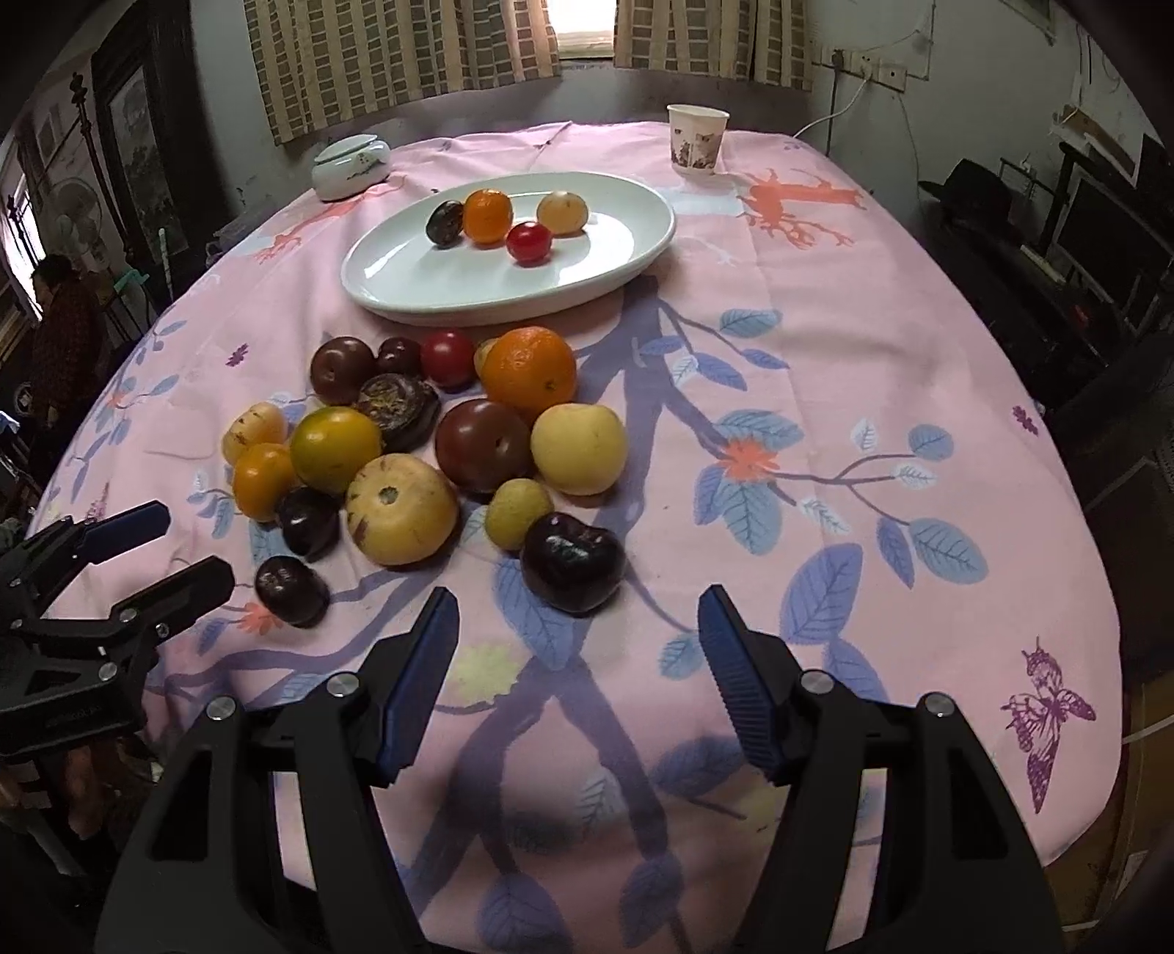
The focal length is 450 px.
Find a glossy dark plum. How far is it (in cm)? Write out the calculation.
Position in the image: (573, 562)
Endpoints: (522, 546), (619, 584)
Span in the image = sqrt((619 - 522)^2 + (584 - 546)^2) = 104 px
Real span: about 3.6 cm
Depth = focal length * real span / span in the image = 450 * 3.6 / 104 = 15.6 cm
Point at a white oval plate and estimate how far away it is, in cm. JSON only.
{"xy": [441, 312], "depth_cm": 22.7}
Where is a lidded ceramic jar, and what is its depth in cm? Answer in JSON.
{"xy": [351, 171], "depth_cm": 49.6}
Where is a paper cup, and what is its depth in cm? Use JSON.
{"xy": [695, 140], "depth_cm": 39.2}
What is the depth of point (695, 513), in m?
0.18
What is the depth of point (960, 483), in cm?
16.7
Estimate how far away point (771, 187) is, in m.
0.38
